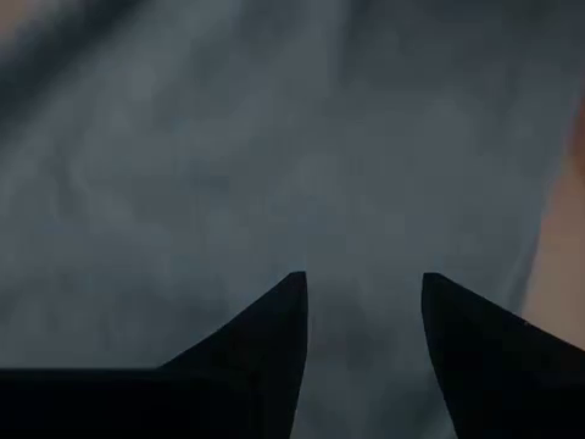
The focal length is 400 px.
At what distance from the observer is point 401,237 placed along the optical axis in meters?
0.143

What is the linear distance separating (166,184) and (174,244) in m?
0.023

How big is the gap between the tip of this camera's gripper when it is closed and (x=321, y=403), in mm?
45

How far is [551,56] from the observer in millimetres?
170

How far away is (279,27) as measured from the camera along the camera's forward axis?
173 millimetres

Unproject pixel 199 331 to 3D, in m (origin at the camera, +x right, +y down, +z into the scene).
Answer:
(-0.031, 0.037, 0.134)

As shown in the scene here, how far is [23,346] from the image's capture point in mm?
134

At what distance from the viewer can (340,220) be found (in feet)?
0.475

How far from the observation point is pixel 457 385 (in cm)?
8.1

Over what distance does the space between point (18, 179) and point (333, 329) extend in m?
0.127

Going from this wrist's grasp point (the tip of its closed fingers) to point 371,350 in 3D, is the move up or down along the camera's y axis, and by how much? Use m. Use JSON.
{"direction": "down", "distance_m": 0.025}

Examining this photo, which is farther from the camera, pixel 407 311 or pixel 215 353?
pixel 407 311

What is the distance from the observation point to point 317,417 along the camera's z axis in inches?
4.91

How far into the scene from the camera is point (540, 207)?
0.147 meters

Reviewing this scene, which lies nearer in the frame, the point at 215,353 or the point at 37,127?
the point at 215,353

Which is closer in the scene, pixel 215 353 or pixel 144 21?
pixel 215 353

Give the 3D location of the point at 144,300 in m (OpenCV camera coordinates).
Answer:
(-0.049, 0.027, 0.137)

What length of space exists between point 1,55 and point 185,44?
74 millimetres

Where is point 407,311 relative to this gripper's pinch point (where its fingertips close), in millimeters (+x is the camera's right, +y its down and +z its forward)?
(20, 13, 27)

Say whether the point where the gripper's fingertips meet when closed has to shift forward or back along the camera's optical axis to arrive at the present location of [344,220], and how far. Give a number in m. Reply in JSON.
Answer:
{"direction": "forward", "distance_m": 0.037}

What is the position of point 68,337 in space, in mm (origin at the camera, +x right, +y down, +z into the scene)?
(-72, 38, 134)

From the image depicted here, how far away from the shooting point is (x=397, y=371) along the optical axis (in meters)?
0.129

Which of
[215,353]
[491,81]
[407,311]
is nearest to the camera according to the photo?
[215,353]

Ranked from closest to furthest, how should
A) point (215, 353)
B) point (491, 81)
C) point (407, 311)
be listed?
point (215, 353) < point (407, 311) < point (491, 81)

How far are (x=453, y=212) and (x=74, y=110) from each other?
6.03 inches

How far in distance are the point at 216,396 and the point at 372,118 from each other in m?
0.135

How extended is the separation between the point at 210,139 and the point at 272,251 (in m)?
0.050
